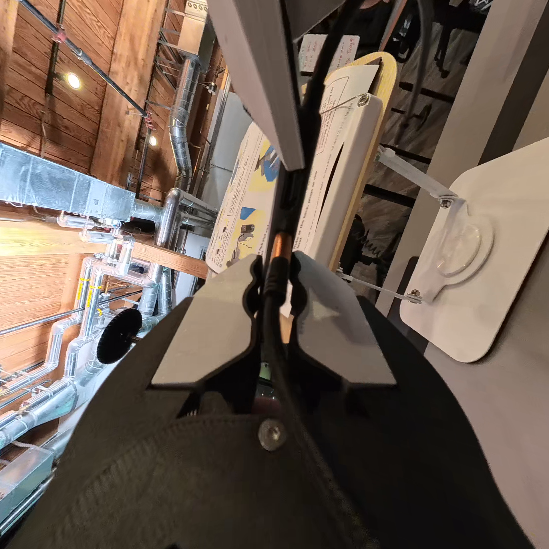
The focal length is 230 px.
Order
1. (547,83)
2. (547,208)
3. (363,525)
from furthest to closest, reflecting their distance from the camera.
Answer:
(547,83) > (547,208) > (363,525)

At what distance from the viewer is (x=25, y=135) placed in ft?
6.674

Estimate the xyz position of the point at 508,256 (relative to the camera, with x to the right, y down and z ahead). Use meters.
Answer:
(0.220, -0.017, 0.216)

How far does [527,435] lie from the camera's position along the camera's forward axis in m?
0.165

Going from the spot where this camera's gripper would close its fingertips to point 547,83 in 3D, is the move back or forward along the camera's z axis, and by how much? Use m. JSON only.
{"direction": "forward", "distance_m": 0.096}

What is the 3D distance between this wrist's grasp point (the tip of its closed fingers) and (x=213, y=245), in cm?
32.5

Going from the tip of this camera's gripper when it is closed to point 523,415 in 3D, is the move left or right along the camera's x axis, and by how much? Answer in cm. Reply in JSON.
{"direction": "right", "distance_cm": 18.4}

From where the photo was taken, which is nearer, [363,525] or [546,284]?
[363,525]

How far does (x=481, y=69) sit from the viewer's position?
363 millimetres

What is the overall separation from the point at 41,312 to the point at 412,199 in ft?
13.204

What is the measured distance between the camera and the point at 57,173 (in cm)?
158.2

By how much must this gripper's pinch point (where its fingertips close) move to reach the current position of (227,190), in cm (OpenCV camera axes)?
(-9.6, -16.1, 33.0)

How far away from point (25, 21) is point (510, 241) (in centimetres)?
333.5

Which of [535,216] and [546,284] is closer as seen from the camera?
[546,284]

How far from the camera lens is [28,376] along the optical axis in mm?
2326

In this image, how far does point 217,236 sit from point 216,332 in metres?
0.383

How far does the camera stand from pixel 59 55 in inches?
82.49

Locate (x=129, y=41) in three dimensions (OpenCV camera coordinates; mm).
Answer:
(-1575, -2535, 2510)

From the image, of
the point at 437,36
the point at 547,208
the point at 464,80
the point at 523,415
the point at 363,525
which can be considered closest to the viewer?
the point at 363,525

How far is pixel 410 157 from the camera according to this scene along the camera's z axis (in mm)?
1327

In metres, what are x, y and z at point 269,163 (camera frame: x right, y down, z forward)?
(-0.007, -0.166, 0.345)

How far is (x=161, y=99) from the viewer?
3491 mm

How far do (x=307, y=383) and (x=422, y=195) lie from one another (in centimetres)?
47.1

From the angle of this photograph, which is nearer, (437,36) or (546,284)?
(546,284)

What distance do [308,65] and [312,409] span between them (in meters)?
1.756

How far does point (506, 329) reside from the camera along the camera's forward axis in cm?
20.2

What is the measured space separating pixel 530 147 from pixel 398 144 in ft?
11.136
